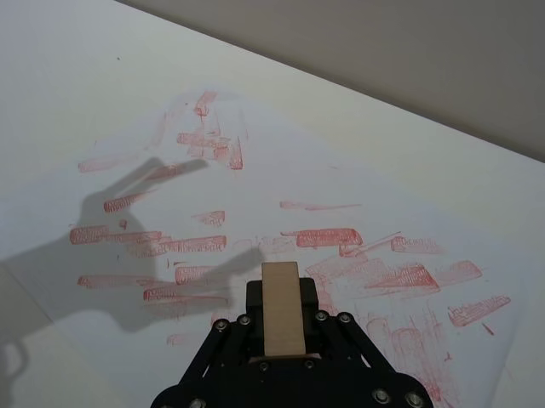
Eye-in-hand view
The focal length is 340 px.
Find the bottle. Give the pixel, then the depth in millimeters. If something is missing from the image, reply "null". null
